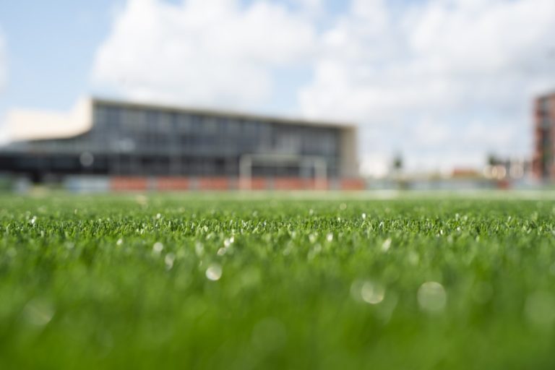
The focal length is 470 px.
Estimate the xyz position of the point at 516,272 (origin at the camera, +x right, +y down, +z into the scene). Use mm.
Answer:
(1354, 498, 2666)

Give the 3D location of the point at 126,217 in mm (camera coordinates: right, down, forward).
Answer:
(-2290, 487, 7113)

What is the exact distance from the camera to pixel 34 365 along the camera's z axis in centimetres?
154

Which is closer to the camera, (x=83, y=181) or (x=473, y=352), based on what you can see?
(x=473, y=352)

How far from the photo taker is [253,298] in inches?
86.5

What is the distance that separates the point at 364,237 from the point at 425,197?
59.4 ft

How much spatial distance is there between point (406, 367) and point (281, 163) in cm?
6779

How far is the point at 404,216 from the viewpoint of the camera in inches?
287

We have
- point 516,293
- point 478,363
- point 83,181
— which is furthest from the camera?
point 83,181

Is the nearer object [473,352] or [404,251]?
[473,352]

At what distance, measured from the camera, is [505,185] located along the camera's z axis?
6512cm

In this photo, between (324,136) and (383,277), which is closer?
(383,277)

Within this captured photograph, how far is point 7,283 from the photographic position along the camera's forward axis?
250 cm

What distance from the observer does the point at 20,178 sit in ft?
184

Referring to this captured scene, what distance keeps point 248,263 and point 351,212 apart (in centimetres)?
568

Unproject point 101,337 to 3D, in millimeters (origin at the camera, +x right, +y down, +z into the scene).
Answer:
(-663, 576, 1771)

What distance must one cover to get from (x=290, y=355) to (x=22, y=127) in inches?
2737

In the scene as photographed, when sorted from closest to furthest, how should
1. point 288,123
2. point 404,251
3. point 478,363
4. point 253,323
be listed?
point 478,363 < point 253,323 < point 404,251 < point 288,123

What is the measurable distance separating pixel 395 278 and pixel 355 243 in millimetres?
1167

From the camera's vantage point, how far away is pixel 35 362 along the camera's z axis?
1548mm

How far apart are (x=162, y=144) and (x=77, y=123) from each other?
35.6 feet

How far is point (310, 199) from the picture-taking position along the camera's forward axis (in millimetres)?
19453

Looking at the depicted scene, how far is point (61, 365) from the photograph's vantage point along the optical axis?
152 centimetres
